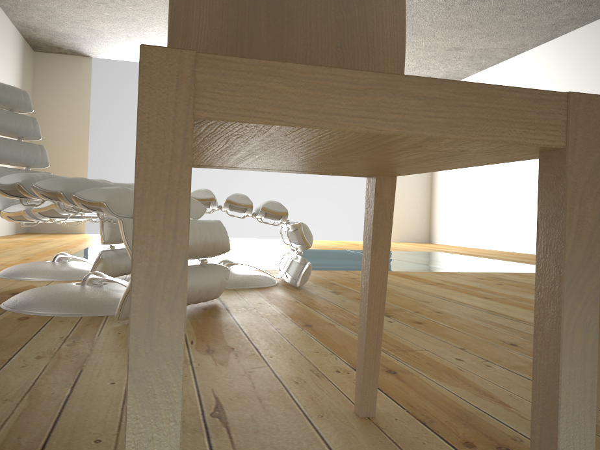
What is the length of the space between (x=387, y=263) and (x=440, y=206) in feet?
27.2

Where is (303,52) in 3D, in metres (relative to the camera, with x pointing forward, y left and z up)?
(0.84, 0.00, 0.25)

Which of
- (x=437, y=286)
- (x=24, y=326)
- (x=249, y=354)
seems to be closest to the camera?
(x=249, y=354)

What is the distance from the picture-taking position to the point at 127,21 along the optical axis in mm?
6410

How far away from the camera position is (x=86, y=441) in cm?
81

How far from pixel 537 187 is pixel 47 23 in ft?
19.5

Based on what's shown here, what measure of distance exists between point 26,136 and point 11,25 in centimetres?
437

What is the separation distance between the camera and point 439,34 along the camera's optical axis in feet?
21.1

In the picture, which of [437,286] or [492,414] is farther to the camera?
[437,286]

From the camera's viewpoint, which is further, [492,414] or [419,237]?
[419,237]

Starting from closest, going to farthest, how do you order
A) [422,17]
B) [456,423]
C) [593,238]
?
[593,238] → [456,423] → [422,17]

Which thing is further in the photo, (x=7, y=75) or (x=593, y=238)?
(x=7, y=75)

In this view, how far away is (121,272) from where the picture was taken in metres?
2.67

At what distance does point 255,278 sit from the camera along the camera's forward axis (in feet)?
8.74

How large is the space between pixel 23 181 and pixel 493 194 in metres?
6.68

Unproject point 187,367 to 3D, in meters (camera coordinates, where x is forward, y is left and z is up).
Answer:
(1.21, 0.23, -0.30)

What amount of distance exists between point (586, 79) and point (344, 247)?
3.15 metres

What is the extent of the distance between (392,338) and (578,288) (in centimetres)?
110

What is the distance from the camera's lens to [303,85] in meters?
0.44

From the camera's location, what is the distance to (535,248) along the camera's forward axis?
6.65 meters

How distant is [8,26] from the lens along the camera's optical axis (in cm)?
650

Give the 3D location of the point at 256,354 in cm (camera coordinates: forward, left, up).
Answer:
(135, 10, -30)

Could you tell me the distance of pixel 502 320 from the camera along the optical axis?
1.92 m
